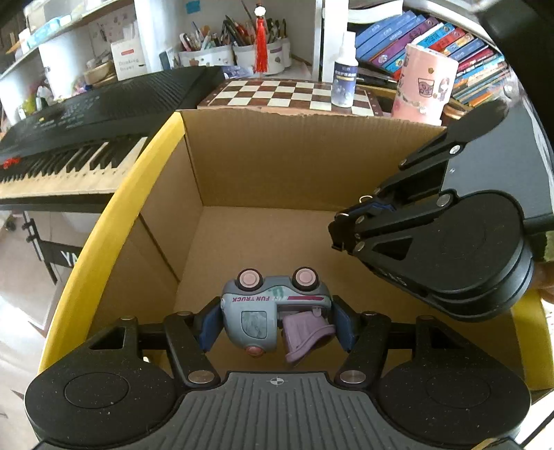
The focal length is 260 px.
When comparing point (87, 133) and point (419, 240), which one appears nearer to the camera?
point (419, 240)

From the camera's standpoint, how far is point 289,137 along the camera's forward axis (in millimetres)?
203

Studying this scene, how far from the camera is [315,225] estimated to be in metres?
0.26

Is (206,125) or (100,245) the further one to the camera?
(206,125)

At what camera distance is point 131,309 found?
13.7 centimetres

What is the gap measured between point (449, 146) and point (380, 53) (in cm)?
46.2

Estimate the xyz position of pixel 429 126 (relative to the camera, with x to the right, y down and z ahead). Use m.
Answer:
(0.127, -0.094, 0.176)

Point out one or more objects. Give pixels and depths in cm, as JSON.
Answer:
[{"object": "chessboard", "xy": [294, 93], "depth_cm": 36.9}, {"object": "spray bottle", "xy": [344, 69], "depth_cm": 29.0}, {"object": "open cardboard box", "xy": [277, 162], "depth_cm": 22.4}, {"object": "grey-blue toy truck", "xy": [266, 312], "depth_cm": 11.8}, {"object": "pink cup", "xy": [426, 82], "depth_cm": 28.4}, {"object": "black keyboard", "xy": [79, 138], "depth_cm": 36.6}]

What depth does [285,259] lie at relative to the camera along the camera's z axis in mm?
237

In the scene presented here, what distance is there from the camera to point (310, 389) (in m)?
0.06

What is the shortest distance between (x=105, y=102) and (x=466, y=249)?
61.5 cm

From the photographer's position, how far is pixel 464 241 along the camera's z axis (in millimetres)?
69

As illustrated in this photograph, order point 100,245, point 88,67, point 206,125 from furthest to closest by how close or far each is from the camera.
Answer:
point 88,67 > point 206,125 > point 100,245

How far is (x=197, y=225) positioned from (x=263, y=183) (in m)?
0.08

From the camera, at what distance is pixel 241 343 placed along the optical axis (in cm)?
11.6

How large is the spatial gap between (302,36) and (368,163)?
55.7cm

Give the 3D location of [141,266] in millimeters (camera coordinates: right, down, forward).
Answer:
(-89, 18, 151)

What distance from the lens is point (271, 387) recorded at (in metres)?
0.06
